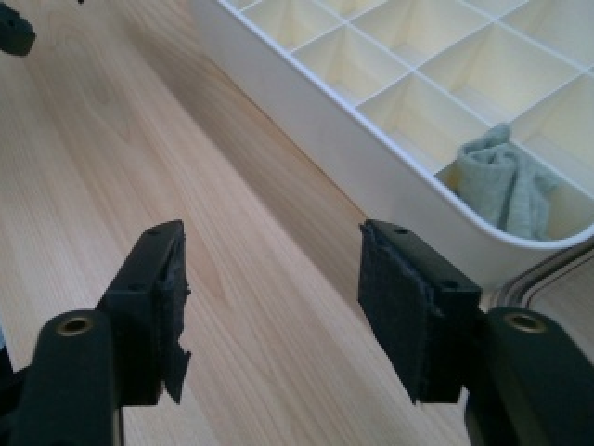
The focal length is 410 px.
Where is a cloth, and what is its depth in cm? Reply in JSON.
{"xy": [505, 184], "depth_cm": 18.1}
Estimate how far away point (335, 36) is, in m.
0.256
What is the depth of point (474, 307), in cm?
6.7
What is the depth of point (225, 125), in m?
0.292
